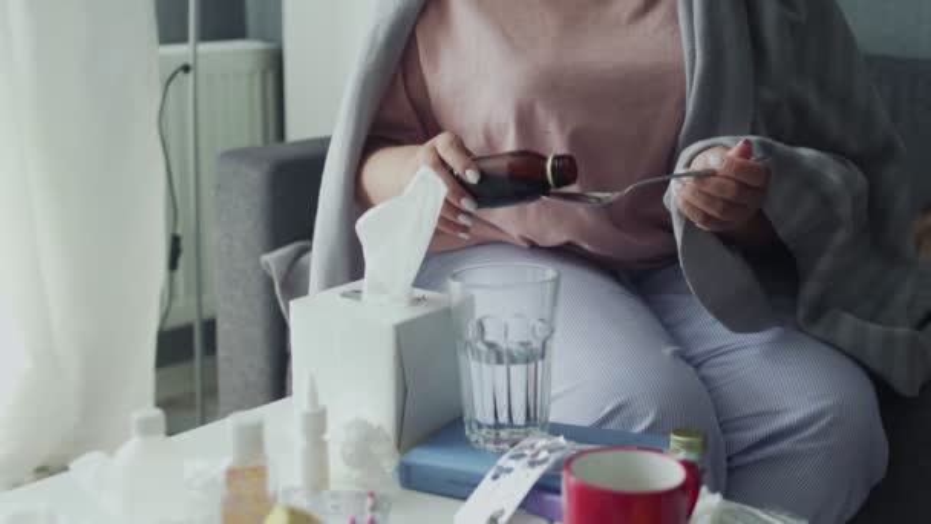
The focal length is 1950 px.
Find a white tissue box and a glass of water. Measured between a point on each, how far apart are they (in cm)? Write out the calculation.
White tissue box: at (378, 360), depth ~ 141.6 cm
Glass of water: at (504, 350), depth ~ 141.4 cm
Offset across the image ~ 9.1 cm
Depth offset = 141.6 - 141.4 = 0.2 cm
Straight-line distance = sqrt(offset across the image**2 + depth offset**2) = sqrt(9.1**2 + 0.2**2) = 9.1 cm
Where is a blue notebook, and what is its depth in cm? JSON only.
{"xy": [472, 463], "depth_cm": 137.1}
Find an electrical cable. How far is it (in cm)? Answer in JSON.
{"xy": [170, 195], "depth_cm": 256.8}
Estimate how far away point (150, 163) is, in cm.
223.5
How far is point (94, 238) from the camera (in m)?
2.205
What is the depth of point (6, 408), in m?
2.178
